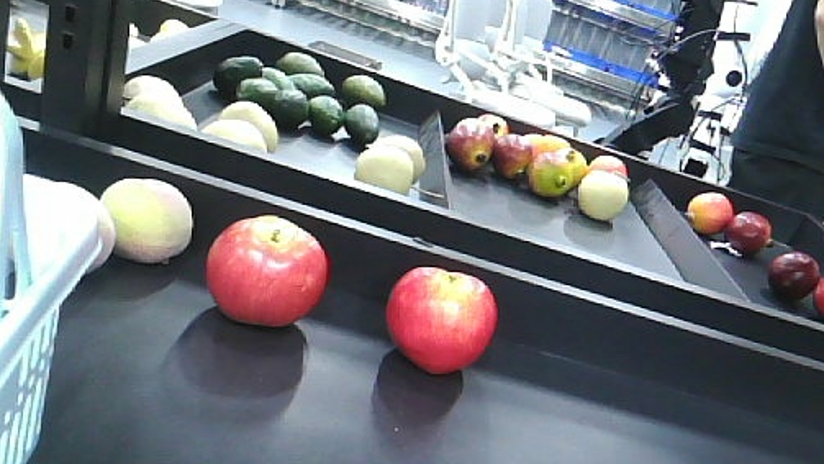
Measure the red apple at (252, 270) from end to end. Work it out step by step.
Real size ≈ 9.9 cm
Edge pixels: (207, 270), (328, 270)
Apparent size = 328 - 207 = 121 px
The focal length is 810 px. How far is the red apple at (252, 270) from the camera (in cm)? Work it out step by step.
Distance = focal length × real size / apparent size = 810 × 9.9 / 121 = 66.3 cm
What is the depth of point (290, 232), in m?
0.69
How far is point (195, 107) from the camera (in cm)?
117.8
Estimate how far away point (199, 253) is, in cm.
79.1
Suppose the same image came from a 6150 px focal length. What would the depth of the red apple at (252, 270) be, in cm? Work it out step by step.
Distance = focal length × real size / apparent size = 6150 × 9.9 / 121 = 503.2 cm
